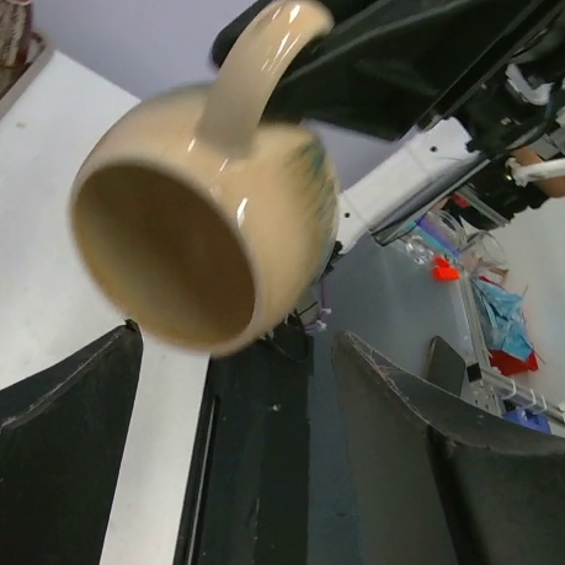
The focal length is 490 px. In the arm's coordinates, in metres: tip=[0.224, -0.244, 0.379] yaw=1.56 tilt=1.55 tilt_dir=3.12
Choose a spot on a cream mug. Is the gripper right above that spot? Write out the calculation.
Cream mug: pixel (193, 246)
Spot straight below the gripper: (5, 532)
Gap right in the picture ≈ -0.005 m (measured parallel to the ground, though from here the point appears right of the landing spot)
Gap up in the picture ≈ 0.057 m
Picture right, in the arm's axes = (cos(yaw), sin(yaw)) = (cos(1.56), sin(1.56)) = (0.011, 1.000)
Picture up, in the arm's axes = (-sin(yaw), cos(yaw)) = (-1.000, 0.011)
Move = gap right × picture right + gap up × picture up = -0.005 × (0.011, 1.000) + 0.057 × (-1.000, 0.011) = (-0.057, -0.004) m
Target = tip + move = (0.224, -0.244) + (-0.057, -0.004) = (0.167, -0.248) m
Length of the move = √((-0.057)² + (-0.004)²) = 0.057 m
Lined up (within 0.02 m)? 0.057 ≥ 0.02, so no
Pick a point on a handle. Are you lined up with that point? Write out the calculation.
Handle: pixel (292, 21)
Spot straight below the gripper: (5, 532)
Gap right in the picture ≈ -0.021 m (measured parallel to the ground, though from here the point appears right of the landing spot)
Gap up in the picture ≈ 0.068 m
Picture right, in the arm's axes = (cos(yaw), sin(yaw)) = (cos(1.56), sin(1.56)) = (0.011, 1.000)
Picture up, in the arm's axes = (-sin(yaw), cos(yaw)) = (-1.000, 0.011)
Move = gap right × picture right + gap up × picture up = -0.021 × (0.011, 1.000) + 0.068 × (-1.000, 0.011) = (-0.068, -0.020) m
Target = tip + move = (0.224, -0.244) + (-0.068, -0.020) = (0.156, -0.264) m
Length of the move = √((-0.068)² + (-0.020)²) = 0.071 m
Lined up (within 0.02 m)? 0.071 ≥ 0.02, so no
